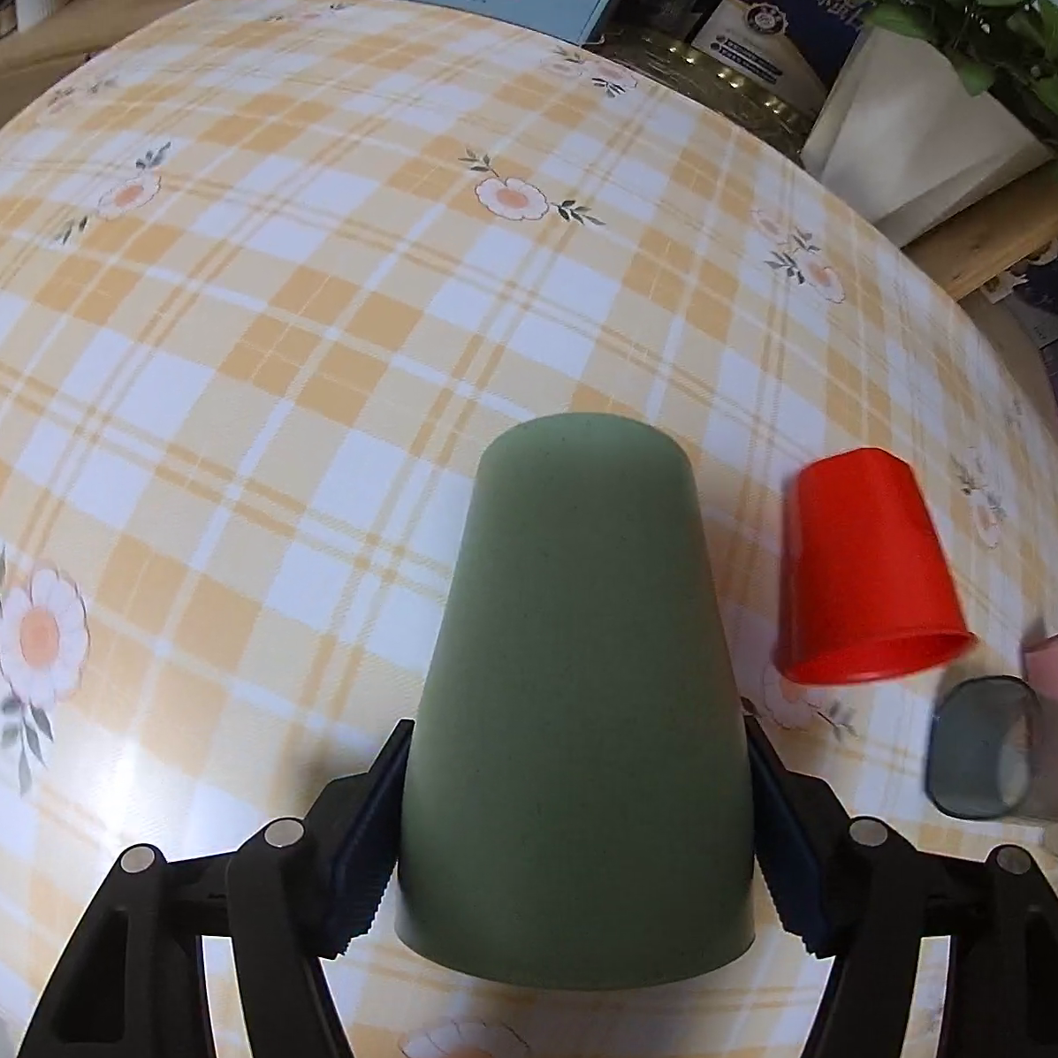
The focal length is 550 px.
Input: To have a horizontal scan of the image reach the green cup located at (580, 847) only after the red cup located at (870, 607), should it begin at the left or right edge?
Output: Right
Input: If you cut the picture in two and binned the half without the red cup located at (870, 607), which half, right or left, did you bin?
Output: Left
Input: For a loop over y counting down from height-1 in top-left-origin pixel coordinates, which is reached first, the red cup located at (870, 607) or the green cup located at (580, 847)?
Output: The green cup
